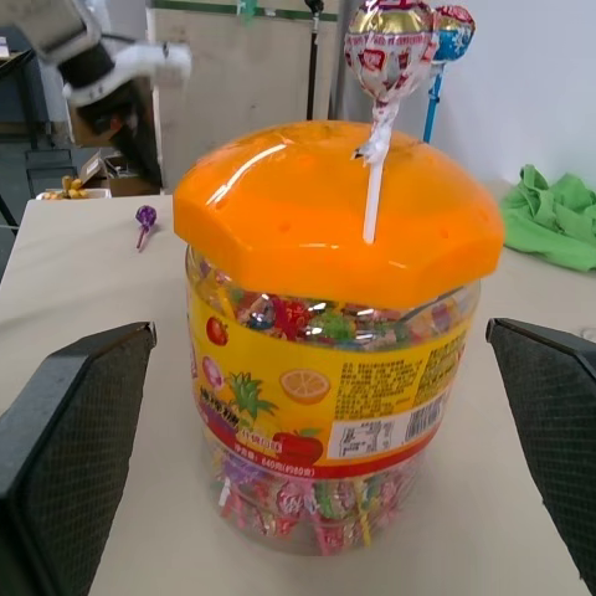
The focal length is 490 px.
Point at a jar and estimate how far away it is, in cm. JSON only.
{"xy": [322, 394], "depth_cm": 19.9}
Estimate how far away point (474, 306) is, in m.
0.210
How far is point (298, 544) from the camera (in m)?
0.268
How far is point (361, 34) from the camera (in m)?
0.133
